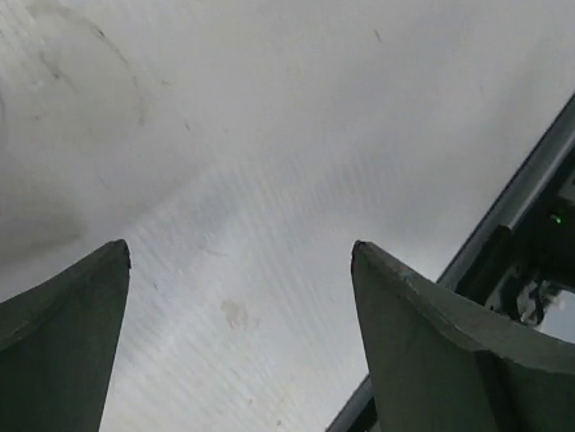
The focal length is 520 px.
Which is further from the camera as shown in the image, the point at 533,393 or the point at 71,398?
the point at 71,398

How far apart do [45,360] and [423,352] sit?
6.5 centimetres

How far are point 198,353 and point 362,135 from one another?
0.116 metres

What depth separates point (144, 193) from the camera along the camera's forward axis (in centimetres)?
16.0

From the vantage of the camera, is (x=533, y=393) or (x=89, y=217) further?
(x=89, y=217)

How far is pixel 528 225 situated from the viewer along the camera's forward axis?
0.392 meters

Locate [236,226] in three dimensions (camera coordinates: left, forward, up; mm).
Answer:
(19, 193, -4)

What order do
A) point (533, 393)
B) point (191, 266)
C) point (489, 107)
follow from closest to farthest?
point (533, 393), point (191, 266), point (489, 107)

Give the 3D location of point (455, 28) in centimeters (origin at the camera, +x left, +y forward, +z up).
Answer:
(-8.5, 26.5, 9.5)

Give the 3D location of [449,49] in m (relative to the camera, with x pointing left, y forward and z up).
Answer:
(-0.082, 0.266, 0.084)

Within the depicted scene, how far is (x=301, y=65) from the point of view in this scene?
0.634 feet

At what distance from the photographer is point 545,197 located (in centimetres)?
40.3

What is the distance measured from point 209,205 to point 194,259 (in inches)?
0.79

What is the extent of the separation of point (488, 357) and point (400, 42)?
0.190 meters

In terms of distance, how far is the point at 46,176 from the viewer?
0.445ft

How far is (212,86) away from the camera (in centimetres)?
16.7

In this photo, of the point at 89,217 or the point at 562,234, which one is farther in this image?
the point at 562,234

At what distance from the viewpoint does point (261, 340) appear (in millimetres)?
224

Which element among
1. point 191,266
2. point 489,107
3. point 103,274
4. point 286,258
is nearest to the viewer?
point 103,274

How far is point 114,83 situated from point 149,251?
0.056m

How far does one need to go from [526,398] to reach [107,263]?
9.4 cm

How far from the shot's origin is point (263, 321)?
220 millimetres

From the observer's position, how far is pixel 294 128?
0.201 m
